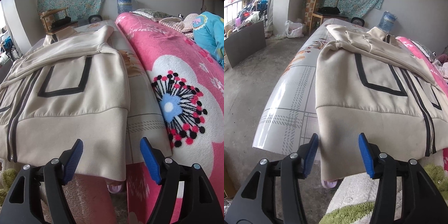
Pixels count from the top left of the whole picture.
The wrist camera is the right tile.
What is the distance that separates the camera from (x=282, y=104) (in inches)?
5.48

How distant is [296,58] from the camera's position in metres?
0.208

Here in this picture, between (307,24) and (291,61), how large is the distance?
1776 mm

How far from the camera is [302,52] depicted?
0.221 m

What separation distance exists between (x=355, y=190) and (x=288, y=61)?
110.3 centimetres

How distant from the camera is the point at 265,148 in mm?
106

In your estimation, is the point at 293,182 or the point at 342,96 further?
the point at 342,96

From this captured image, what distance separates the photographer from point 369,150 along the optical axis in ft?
0.282

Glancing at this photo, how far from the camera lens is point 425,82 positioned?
29.6 centimetres

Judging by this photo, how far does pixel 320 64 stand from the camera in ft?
0.584

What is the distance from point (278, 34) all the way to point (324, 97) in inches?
71.07

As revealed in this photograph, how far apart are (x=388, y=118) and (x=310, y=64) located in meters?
0.176

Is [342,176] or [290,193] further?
[342,176]

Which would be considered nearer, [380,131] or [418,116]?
[380,131]

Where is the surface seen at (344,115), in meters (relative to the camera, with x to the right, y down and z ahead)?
(0.011, 0.004, 0.136)

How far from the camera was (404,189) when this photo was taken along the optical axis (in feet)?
0.161

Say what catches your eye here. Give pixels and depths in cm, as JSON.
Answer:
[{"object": "cream jacket", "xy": [374, 107], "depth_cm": 16.0}, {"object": "bed", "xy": [290, 110], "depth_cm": 13.6}]

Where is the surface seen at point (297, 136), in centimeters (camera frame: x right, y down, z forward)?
(-4.7, 3.0, 12.2)
